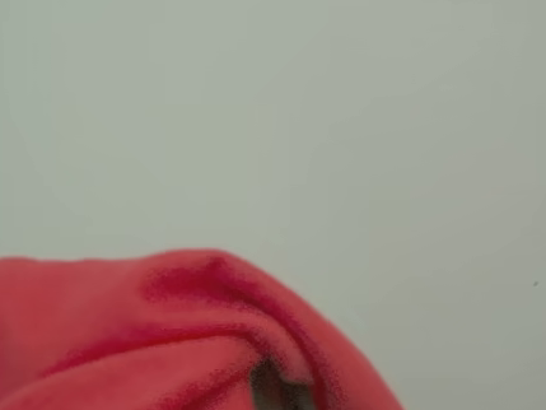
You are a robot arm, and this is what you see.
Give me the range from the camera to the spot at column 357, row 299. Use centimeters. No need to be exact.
Approximately 60 cm.
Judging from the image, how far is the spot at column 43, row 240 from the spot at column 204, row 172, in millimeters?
Approximately 148 mm.
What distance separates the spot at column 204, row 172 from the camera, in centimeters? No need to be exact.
Approximately 55 cm.
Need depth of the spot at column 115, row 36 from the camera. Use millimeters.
Approximately 520 mm.
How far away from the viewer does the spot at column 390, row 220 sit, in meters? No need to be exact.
Approximately 0.60 m.
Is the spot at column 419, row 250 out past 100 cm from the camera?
Nope.
